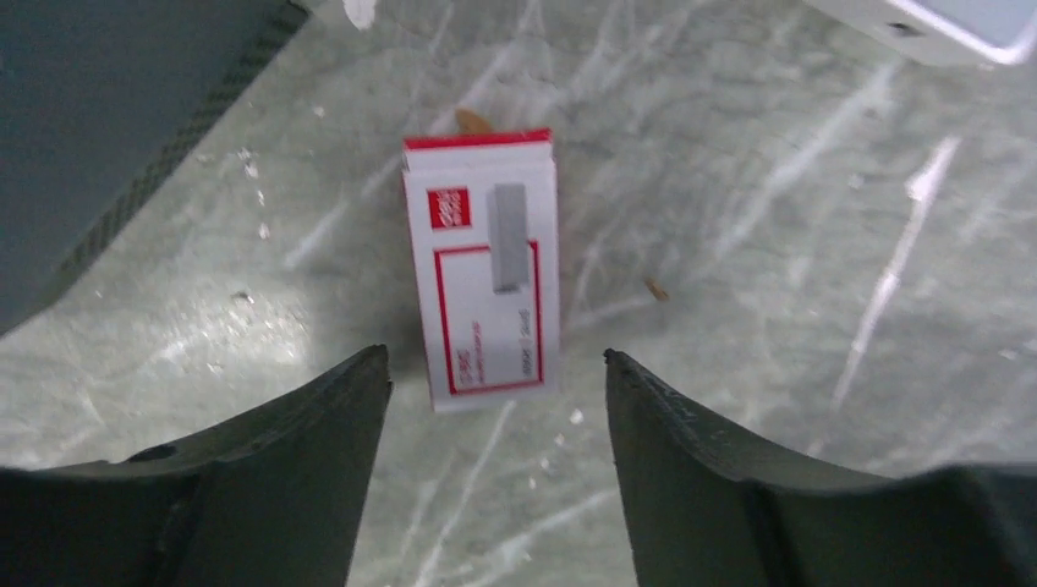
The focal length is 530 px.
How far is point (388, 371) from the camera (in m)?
0.15
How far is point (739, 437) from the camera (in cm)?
8.6
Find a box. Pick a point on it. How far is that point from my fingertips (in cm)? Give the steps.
Where the fingertips would meet: at (495, 358), depth: about 14.9 cm
Box: at (481, 184), depth: about 12.9 cm
Ahead = object depth - fingertip depth = 12.9 - 14.9 = -2.0 cm
Right of the fingertips: about -0.3 cm
Down from the fingertips: about -4.5 cm
Straight-line distance = sqrt(ahead^2 + right^2 + down^2) = sqrt((-2.0)^2 + (-0.3)^2 + (-4.5)^2) = 4.9 cm
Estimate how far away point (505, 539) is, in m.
0.19
